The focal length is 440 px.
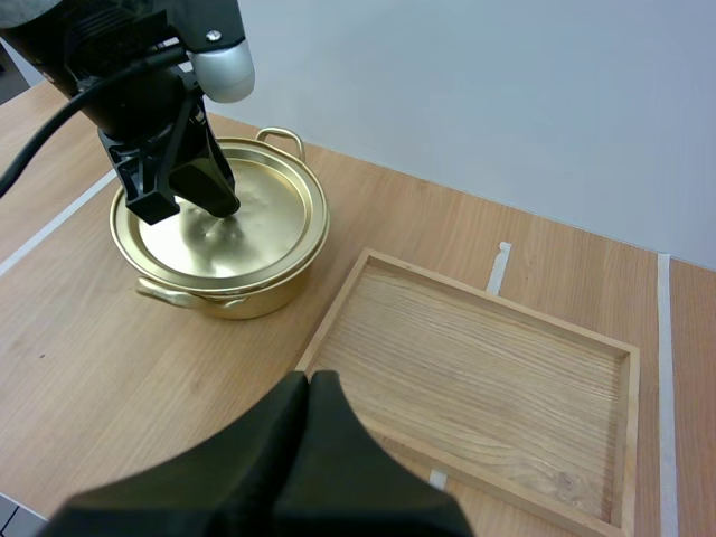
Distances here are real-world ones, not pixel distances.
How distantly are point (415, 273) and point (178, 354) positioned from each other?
223mm

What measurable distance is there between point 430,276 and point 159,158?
24.9 centimetres

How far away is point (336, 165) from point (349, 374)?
0.897ft

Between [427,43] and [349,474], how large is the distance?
16.44 inches

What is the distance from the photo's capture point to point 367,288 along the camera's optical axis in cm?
41.2

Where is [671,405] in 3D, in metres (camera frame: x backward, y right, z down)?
(-0.364, 0.264, 0.113)

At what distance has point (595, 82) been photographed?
365 millimetres

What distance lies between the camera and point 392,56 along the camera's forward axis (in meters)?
0.420

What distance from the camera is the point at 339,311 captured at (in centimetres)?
38.3

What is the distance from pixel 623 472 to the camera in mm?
310

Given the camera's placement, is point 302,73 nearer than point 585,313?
No

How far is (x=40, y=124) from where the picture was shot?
0.546 meters

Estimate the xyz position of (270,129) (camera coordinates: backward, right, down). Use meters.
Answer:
(-0.419, -0.088, -0.139)

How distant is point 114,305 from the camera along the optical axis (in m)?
0.396

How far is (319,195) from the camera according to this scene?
1.283 ft

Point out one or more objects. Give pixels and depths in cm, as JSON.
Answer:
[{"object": "wooden tray", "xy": [481, 358], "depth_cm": 37.4}, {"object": "pale wooden table", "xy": [67, 337], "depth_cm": 37.4}]

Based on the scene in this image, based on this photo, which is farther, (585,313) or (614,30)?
(585,313)

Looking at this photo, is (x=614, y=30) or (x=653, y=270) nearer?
(x=614, y=30)
